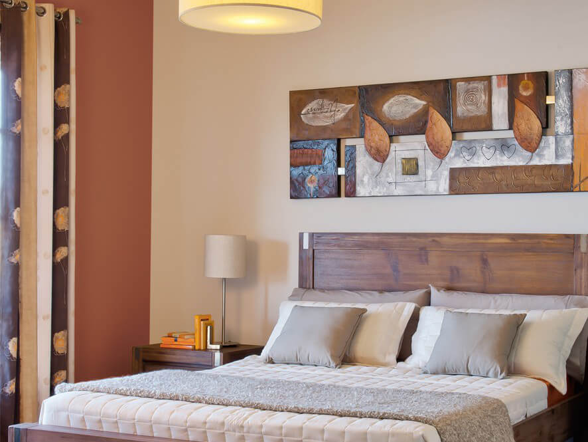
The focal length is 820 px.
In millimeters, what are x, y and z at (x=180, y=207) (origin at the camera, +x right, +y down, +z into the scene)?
(-764, -94, 5500)

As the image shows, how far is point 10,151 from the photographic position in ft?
14.1

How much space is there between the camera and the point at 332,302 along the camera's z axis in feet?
15.3

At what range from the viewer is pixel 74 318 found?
4.82 m

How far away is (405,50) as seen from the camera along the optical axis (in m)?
4.84

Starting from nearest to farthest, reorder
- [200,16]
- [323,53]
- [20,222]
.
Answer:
[200,16]
[20,222]
[323,53]

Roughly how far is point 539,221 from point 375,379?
138cm

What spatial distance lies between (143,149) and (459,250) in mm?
2233

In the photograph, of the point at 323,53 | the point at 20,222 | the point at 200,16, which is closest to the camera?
the point at 200,16

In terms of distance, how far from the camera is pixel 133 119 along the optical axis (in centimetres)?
541

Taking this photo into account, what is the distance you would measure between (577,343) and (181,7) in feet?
8.36

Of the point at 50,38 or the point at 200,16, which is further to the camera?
the point at 50,38

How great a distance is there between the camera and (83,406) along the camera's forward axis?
3203 millimetres

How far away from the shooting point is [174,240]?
550cm

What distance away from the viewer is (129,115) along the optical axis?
537 cm

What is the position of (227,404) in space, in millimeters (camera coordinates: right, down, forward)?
(-253, 694, 3105)

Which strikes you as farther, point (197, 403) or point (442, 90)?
point (442, 90)

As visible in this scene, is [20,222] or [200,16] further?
[20,222]

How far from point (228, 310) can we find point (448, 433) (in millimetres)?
2703

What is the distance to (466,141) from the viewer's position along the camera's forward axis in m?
4.63

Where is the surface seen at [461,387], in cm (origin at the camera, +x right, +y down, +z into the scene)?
(72, 72, 352)

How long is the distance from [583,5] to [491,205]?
3.85ft

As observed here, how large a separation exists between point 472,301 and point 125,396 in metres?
1.98
